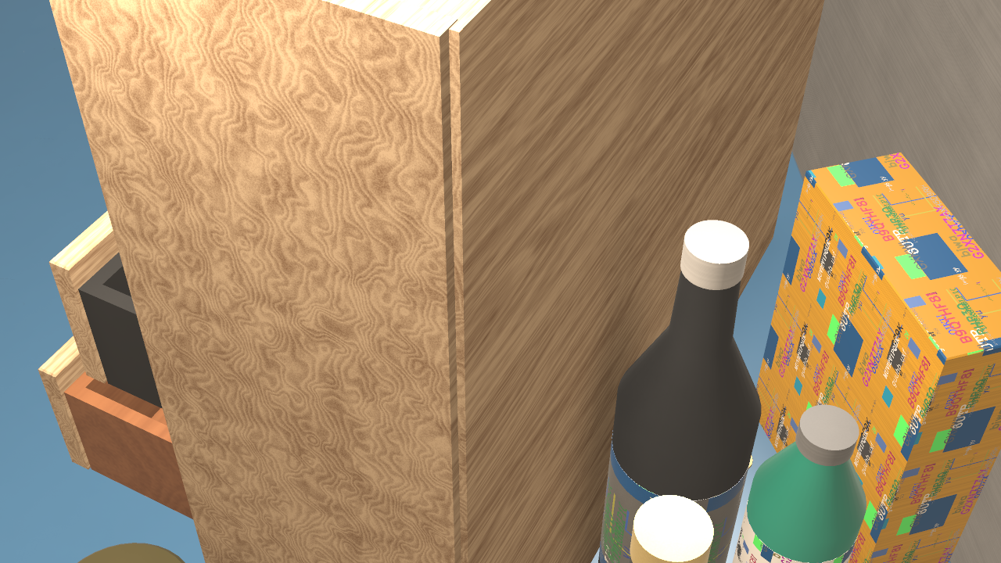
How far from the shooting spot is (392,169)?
413mm

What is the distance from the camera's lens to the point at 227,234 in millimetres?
482

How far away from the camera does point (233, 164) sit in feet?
1.486

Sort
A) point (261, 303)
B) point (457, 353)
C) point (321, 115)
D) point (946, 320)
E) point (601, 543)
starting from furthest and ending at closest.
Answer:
1. point (601, 543)
2. point (946, 320)
3. point (261, 303)
4. point (457, 353)
5. point (321, 115)

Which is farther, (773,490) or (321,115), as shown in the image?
(773,490)

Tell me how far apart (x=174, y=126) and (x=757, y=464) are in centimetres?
54.2

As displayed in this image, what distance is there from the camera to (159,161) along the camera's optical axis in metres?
0.473

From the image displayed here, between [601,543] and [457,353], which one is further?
[601,543]

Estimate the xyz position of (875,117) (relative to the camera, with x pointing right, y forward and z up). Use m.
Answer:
(0.447, 1.512, 0.195)

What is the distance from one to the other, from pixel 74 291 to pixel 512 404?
8.71 inches

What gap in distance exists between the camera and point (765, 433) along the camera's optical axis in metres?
0.893

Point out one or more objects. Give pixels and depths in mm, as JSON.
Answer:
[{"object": "bottle", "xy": [687, 402], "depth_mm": 633}]

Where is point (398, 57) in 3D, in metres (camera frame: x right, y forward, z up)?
(-0.031, 0.380, 0.067)

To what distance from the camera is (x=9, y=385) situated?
918mm

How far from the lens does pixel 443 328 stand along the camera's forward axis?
0.454 metres

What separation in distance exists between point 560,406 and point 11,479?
0.441m

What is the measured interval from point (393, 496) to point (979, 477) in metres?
0.381

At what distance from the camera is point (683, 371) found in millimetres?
629
